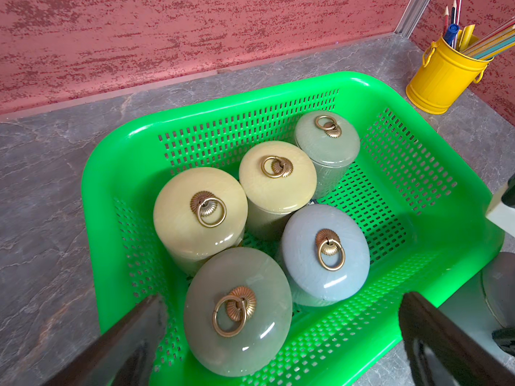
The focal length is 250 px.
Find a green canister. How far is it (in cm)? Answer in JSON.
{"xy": [237, 342], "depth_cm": 16.7}
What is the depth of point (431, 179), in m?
0.312
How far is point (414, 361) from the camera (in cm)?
8.5
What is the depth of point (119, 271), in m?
0.177
